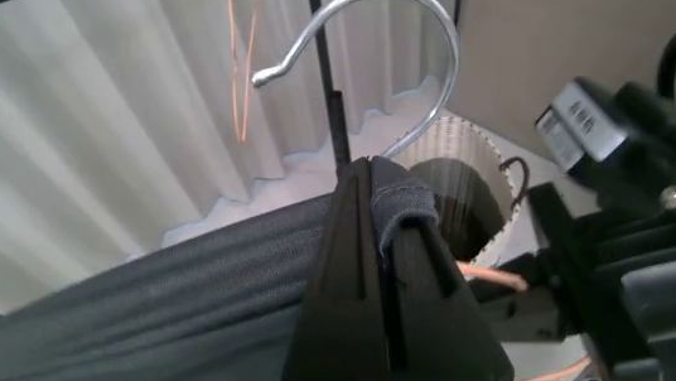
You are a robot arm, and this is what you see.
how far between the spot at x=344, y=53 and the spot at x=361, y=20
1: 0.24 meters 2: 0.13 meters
2
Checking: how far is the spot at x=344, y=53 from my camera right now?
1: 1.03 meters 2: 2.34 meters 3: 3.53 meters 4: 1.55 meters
4
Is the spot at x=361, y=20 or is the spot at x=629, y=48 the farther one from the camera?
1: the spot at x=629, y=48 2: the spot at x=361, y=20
2
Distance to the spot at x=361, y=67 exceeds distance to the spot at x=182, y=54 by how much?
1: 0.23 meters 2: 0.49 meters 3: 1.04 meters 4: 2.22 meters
2
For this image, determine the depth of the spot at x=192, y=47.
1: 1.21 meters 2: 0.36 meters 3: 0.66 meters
1
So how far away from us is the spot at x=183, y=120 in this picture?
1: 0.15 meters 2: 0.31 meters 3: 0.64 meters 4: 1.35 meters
4
